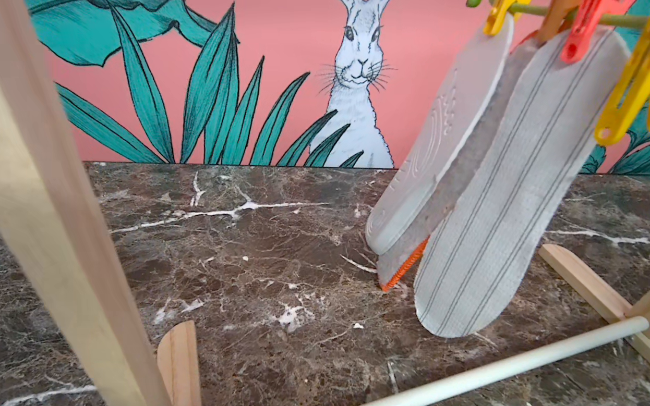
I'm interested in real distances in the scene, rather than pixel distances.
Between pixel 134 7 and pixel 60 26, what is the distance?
90mm

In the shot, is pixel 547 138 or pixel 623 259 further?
pixel 623 259

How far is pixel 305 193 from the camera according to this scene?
1.545ft

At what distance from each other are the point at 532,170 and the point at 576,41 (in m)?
0.062

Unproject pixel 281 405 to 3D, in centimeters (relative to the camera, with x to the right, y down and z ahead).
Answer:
(-3.4, 14.7, 26.1)

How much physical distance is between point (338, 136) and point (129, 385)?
45.7 cm

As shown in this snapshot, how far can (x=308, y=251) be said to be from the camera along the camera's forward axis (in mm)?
389

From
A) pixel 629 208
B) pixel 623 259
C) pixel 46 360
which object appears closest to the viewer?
pixel 46 360

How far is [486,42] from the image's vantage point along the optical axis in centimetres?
25.2

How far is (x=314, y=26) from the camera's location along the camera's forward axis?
45.5cm

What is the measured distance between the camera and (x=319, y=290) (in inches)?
13.78

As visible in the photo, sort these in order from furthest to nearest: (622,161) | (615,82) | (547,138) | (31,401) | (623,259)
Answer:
(622,161) > (623,259) > (31,401) > (547,138) > (615,82)

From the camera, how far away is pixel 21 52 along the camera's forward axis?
2.71 inches

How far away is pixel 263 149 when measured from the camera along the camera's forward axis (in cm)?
53.4

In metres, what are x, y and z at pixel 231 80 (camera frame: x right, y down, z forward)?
(-0.124, -0.150, 0.475)

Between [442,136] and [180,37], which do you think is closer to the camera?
[442,136]

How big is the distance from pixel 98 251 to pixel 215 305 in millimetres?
247

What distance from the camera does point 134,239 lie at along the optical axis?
37.8 centimetres

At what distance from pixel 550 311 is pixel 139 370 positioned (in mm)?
385

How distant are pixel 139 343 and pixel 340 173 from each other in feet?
1.344

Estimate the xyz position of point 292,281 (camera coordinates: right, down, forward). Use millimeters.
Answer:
(-34, 76, 356)

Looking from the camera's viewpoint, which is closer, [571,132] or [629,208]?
[571,132]

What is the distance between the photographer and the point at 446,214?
270 millimetres
